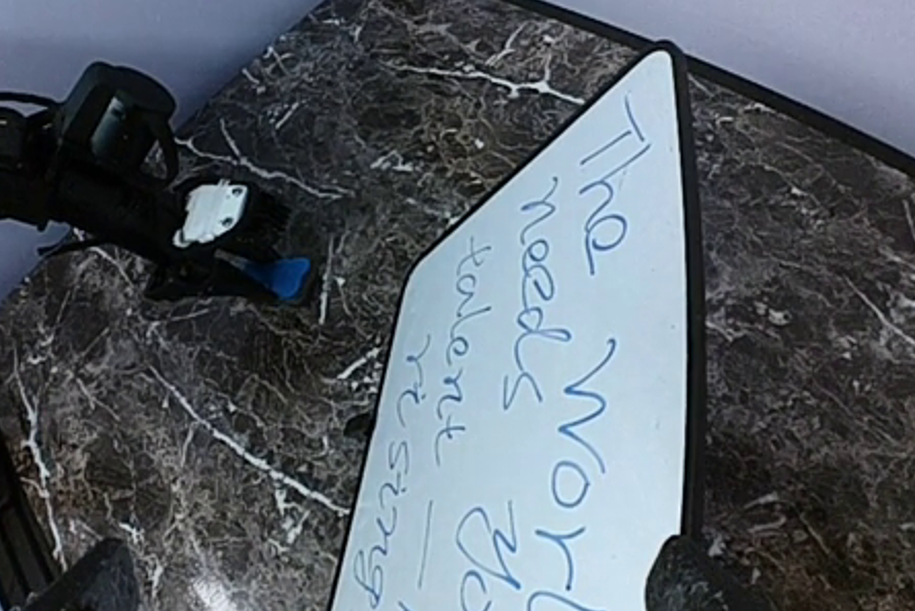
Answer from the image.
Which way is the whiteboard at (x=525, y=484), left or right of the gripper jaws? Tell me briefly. That's right.
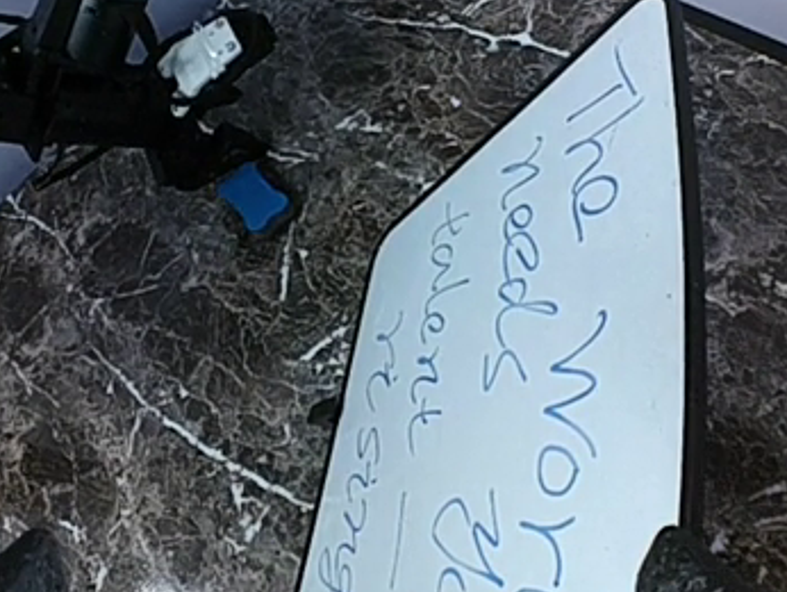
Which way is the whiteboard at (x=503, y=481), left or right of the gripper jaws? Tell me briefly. That's right.
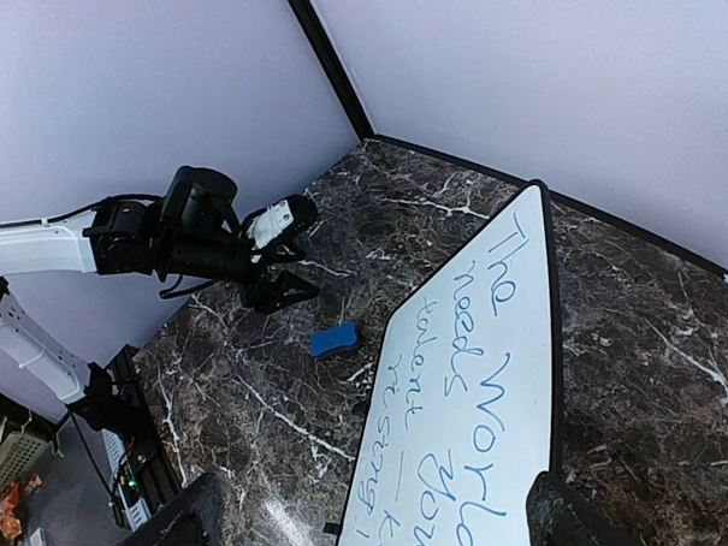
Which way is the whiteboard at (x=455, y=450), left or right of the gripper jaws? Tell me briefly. That's right.
